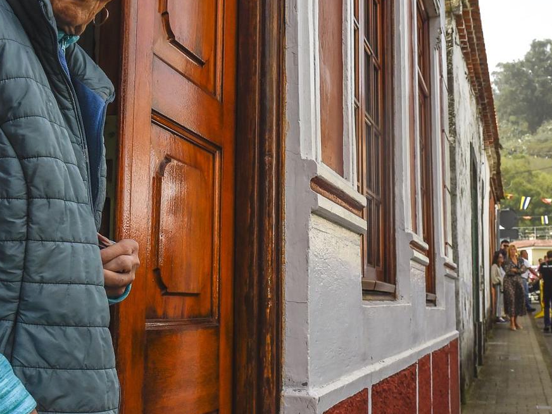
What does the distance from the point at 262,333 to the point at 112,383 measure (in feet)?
3.32

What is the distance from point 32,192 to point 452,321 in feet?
20.3

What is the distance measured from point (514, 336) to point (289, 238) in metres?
17.1

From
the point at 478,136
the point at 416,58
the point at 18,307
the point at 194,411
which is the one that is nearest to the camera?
the point at 18,307

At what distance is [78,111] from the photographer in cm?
158

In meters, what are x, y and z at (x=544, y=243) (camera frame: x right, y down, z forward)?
(17.95, 2.50, 53.23)

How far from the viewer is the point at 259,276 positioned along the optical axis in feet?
8.09

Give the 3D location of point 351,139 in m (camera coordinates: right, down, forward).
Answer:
(0.29, -0.26, 3.19)

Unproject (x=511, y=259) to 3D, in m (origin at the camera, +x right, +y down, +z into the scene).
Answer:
(6.30, 1.42, 21.42)

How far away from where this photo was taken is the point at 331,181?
8.94ft

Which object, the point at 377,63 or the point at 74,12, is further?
the point at 377,63

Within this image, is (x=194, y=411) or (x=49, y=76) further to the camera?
(x=194, y=411)

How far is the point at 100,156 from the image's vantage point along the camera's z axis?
5.39 ft

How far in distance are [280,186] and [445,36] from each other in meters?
6.19

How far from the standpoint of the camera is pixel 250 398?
245 centimetres

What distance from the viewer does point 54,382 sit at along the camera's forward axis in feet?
4.55

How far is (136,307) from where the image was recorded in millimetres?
1929

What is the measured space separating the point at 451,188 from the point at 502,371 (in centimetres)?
380

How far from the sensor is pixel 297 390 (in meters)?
2.48

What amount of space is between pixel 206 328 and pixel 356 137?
5.95ft

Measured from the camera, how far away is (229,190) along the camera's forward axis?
98.2 inches

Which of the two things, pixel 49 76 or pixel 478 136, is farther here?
pixel 478 136

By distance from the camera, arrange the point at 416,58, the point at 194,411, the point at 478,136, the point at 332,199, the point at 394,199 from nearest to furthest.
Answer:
1. the point at 194,411
2. the point at 332,199
3. the point at 394,199
4. the point at 416,58
5. the point at 478,136
